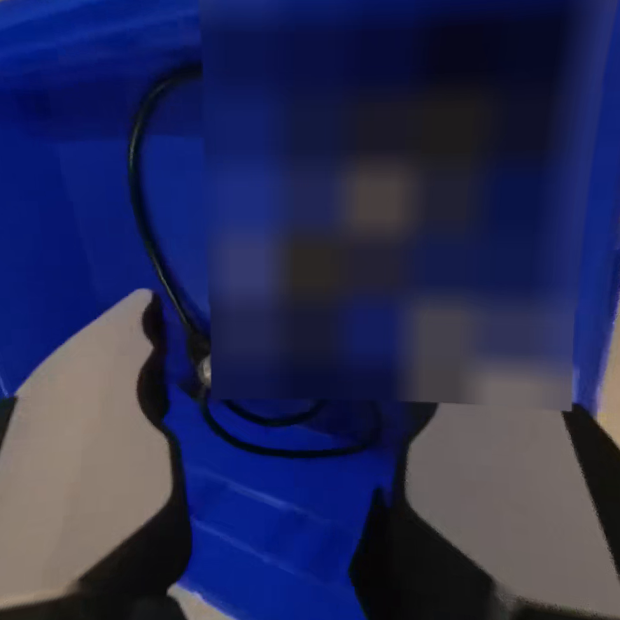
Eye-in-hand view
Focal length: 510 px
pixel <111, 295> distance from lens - 327 millimetres
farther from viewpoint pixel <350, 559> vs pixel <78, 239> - pixel <78, 239>
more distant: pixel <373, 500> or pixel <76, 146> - pixel <76, 146>
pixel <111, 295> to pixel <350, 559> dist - 218 millimetres
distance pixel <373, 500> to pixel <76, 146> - 243 millimetres
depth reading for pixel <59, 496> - 70 millimetres
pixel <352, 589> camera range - 198 millimetres
